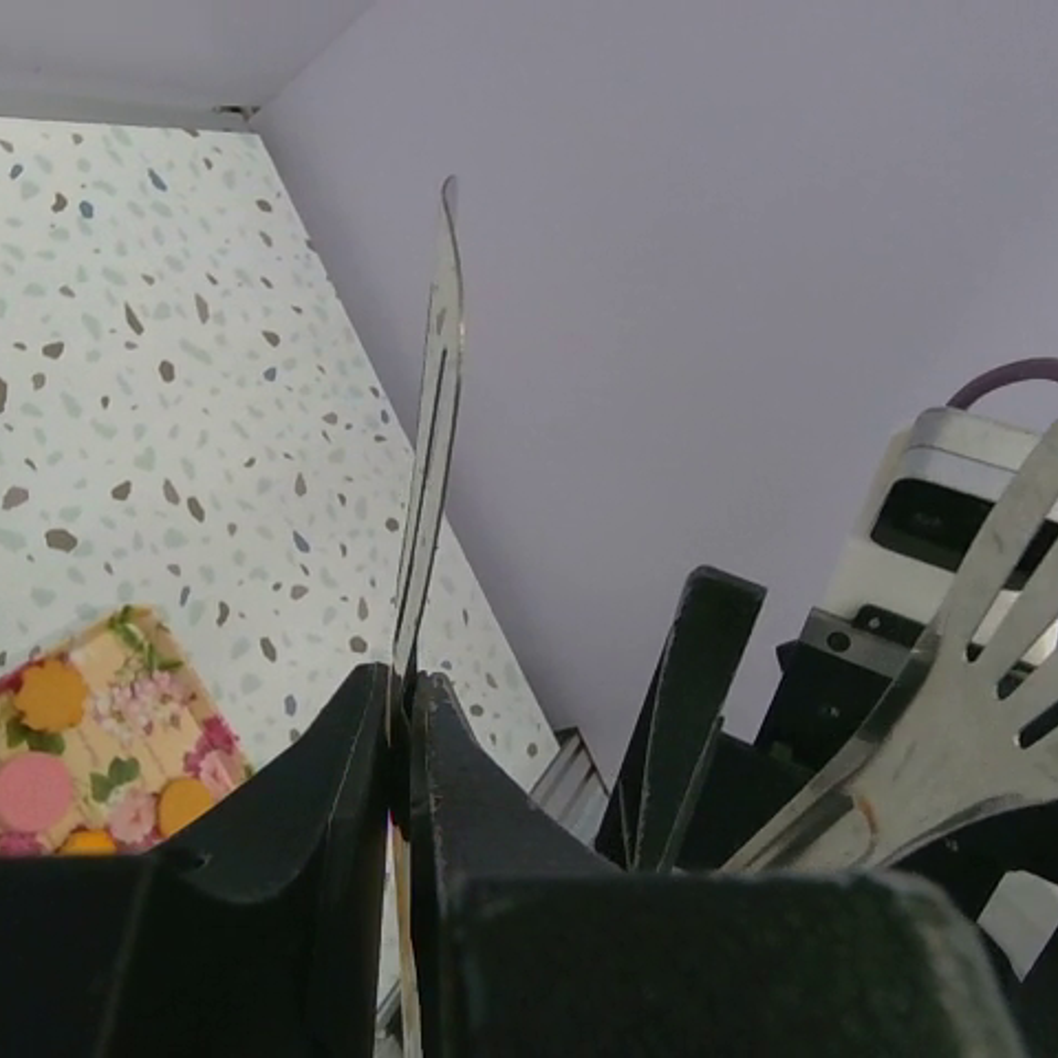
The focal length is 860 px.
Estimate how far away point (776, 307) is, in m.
0.71
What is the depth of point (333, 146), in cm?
86.1
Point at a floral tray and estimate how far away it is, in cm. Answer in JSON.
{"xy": [98, 748], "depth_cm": 52.4}
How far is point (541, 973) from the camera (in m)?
0.03
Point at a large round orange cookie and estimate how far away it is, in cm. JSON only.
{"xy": [186, 799], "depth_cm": 55.2}
